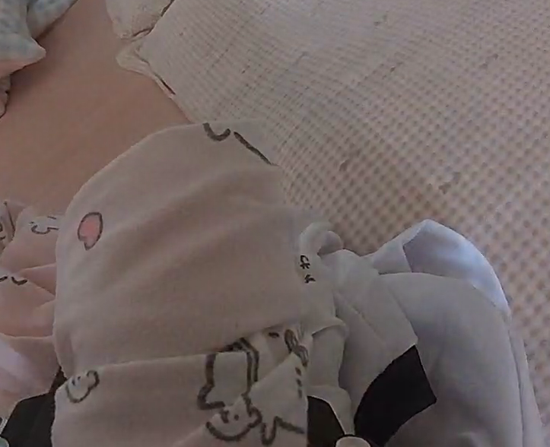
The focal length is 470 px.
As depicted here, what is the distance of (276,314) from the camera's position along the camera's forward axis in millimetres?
76

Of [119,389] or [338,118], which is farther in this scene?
[338,118]

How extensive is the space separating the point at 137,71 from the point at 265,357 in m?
0.487

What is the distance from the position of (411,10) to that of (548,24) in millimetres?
93

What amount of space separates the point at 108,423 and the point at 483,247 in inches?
6.00

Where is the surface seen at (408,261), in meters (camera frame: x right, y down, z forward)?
(0.043, 0.012, 0.147)

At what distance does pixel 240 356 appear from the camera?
0.071m

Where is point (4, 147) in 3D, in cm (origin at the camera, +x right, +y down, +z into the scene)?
(-35.5, -10.5, 54.5)

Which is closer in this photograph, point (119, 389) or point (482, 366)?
point (119, 389)

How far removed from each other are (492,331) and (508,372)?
1.2cm

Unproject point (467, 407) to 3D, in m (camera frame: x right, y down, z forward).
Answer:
(0.051, 0.046, 0.107)

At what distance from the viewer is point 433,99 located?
0.221 meters

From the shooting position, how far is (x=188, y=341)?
0.071m

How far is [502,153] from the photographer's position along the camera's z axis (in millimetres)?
186

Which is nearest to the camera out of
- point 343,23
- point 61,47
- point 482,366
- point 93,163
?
point 482,366

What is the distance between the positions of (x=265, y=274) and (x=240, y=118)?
0.257m

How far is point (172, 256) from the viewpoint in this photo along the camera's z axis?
76mm

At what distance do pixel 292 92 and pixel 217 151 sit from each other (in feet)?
0.730

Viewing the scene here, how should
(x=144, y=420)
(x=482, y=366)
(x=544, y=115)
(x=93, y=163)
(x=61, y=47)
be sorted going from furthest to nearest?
(x=61, y=47) → (x=93, y=163) → (x=544, y=115) → (x=482, y=366) → (x=144, y=420)

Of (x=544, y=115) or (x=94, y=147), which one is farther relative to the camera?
(x=94, y=147)

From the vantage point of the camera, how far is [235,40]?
372 mm

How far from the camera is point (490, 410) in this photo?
10.3 centimetres

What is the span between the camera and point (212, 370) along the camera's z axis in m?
0.069
